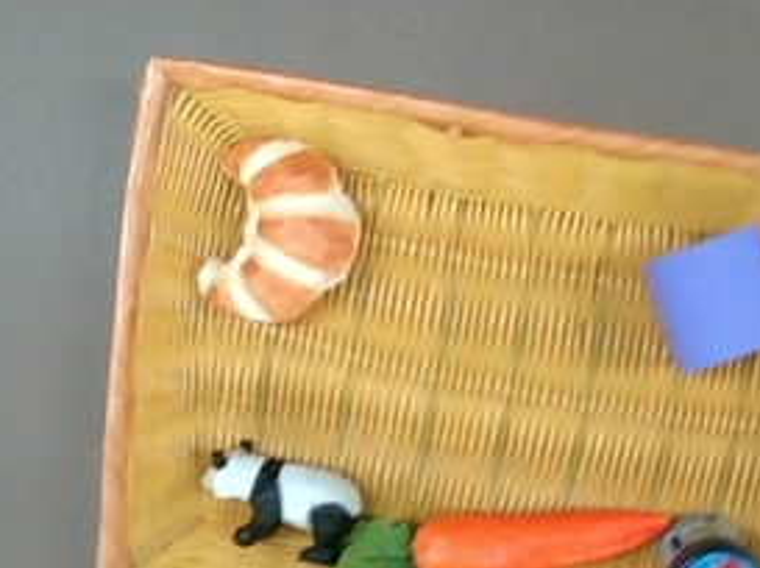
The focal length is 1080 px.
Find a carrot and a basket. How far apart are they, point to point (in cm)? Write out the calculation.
Carrot: pixel (460, 549), depth ≈ 59.7 cm
Basket: pixel (485, 368), depth ≈ 61.9 cm
Gap across the image ≈ 10.2 cm
Depth gap = 61.9 - 59.7 = 2.2 cm
Straight-line distance = √(gap across the image² + depth gap²) = √(10.2² + 2.2²) = 10.4 cm
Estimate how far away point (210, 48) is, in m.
0.610
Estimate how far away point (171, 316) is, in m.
0.595
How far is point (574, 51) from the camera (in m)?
0.602
